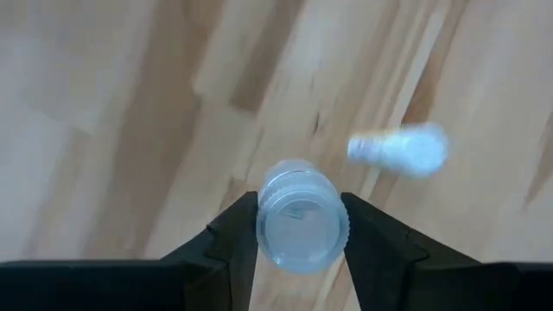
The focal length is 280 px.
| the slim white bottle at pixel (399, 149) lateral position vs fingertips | Right: 4 cm |
